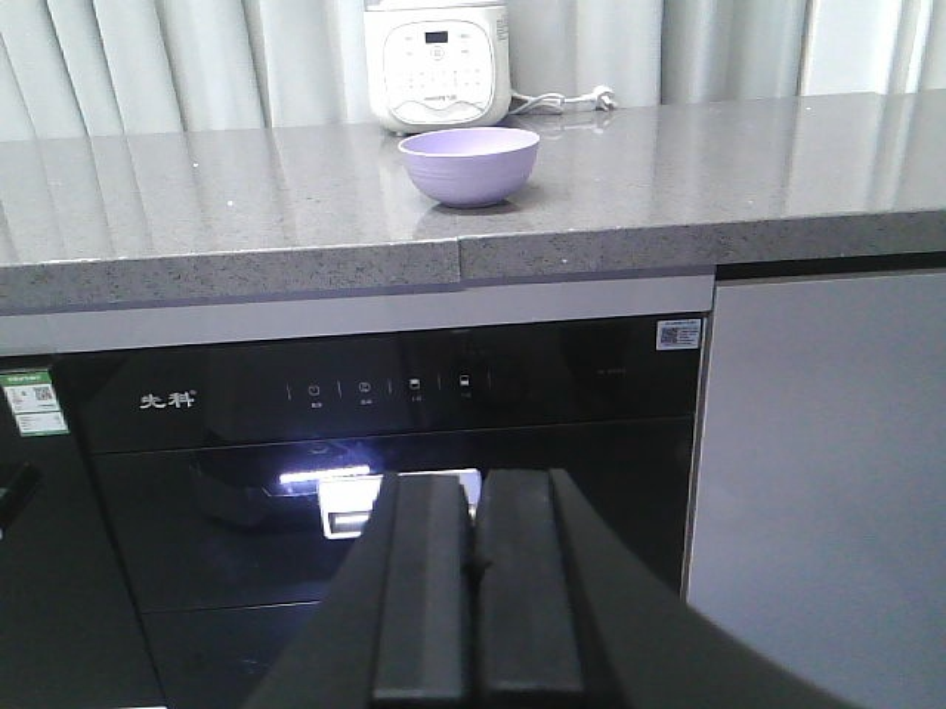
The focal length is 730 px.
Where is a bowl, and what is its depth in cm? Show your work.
Position in the image: (467, 169)
Opposite edges: (407, 167), (531, 167)
Size in pixels = 531 − 407 = 124 px
Actual size ≈ 11.4 cm
Distance = focal length × actual size / size in pixels = 730 × 11.4 / 124 = 67.1 cm
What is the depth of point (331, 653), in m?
0.07
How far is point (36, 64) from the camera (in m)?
1.15
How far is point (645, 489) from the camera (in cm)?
74.4
